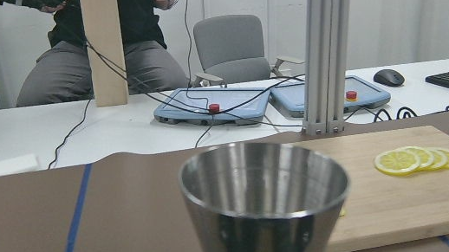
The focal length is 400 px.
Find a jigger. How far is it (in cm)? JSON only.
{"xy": [263, 202], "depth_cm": 14.6}
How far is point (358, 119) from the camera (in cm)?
102.7
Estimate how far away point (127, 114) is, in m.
1.155
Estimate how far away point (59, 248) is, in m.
0.451
